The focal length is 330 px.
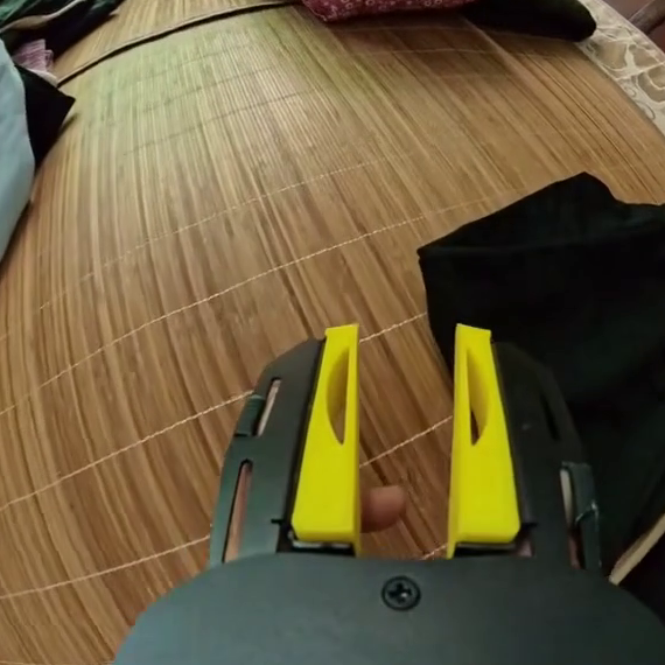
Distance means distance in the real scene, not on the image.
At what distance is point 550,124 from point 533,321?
1.016 ft

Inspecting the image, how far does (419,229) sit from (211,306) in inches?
6.87

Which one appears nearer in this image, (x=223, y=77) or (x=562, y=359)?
(x=562, y=359)

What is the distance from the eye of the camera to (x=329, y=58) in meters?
0.330

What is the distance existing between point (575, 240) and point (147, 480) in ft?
1.274

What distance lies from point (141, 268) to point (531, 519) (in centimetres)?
29.4

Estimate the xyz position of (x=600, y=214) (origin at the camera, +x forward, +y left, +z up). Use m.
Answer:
(0.241, -0.258, 0.121)

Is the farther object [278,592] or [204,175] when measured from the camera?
[204,175]

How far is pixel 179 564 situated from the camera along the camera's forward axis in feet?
0.608

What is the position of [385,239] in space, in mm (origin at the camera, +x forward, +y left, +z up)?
(256, -41, 74)

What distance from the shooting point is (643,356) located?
20.0 cm

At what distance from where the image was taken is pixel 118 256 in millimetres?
254

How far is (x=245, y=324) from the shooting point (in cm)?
23.6

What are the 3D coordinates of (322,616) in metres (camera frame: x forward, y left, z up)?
(0.043, 0.004, -0.046)

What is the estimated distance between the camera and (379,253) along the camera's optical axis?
0.252 meters

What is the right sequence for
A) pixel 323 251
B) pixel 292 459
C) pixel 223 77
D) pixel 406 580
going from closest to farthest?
pixel 406 580 → pixel 292 459 → pixel 323 251 → pixel 223 77

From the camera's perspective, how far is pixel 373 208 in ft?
0.867

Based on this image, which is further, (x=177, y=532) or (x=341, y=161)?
(x=341, y=161)

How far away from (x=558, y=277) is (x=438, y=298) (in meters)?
0.107

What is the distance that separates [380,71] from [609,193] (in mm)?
303

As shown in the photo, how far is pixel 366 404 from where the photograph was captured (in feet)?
0.717

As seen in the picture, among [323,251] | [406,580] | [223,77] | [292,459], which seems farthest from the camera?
[223,77]

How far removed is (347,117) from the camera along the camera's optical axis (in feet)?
0.976
